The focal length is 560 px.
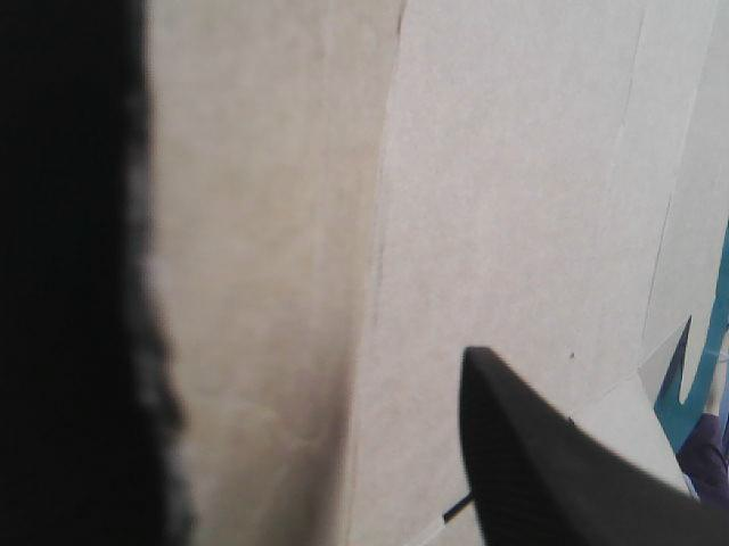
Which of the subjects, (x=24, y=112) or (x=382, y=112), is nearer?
(x=24, y=112)

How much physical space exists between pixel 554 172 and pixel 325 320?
125 millimetres

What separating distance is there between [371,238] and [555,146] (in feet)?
0.345

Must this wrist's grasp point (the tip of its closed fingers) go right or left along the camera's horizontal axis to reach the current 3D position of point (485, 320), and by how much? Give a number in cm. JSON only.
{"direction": "right", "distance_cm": 4.5}

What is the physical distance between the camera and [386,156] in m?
0.142

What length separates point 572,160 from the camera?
231mm

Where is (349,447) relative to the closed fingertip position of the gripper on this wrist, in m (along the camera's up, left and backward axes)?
(-0.028, 0.005, -0.045)

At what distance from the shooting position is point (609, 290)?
319 mm

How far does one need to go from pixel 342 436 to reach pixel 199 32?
0.114 m

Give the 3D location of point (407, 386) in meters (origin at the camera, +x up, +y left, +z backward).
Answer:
(-0.045, -0.015, -0.180)

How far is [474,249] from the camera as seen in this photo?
0.189 metres

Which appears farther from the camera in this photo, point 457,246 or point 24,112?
point 457,246

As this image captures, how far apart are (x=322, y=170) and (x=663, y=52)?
0.756 feet

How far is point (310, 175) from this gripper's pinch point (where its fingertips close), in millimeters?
49

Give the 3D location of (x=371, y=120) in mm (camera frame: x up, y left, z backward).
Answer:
(30, -3, -134)

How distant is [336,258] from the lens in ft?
0.453

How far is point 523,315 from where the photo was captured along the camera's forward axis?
23.7 cm

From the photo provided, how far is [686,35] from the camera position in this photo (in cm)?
29.8

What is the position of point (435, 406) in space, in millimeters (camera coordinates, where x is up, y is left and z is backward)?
(-57, -27, -199)

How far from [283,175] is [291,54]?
0.024m

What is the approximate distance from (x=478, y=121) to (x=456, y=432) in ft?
0.392

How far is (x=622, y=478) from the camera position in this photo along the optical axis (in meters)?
0.071

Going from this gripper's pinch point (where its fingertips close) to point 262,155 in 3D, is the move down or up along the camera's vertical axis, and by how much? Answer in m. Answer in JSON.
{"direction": "up", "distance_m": 0.050}

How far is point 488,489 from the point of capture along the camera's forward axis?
3.94 inches

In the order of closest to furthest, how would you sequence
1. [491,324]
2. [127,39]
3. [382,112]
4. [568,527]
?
[568,527]
[127,39]
[382,112]
[491,324]

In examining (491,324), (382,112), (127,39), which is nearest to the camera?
(127,39)

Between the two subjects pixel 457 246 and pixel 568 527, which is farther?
pixel 457 246
